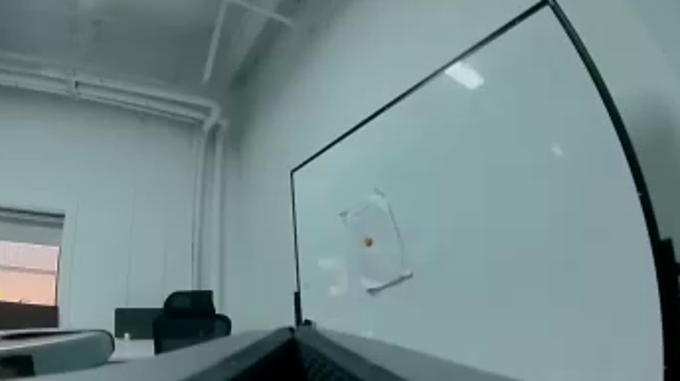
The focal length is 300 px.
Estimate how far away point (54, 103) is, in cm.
237.6
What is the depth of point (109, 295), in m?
2.128
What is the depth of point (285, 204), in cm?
212.9
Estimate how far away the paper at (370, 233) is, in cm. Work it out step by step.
True size ≈ 27.6 cm
Endpoints: (360, 205), (389, 284)
Apparent size = √((389 - 360)² + (284 - 205)²) = 84 px
Distance = focal length · true size / apparent size = 300 · 27.6 / 84 = 98.6 cm
